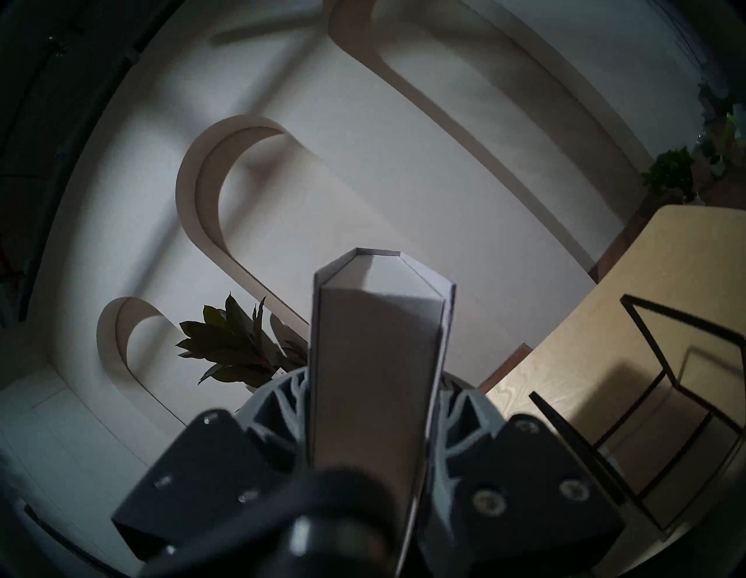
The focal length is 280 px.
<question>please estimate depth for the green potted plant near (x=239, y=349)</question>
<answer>Depth: 1.34 meters.</answer>
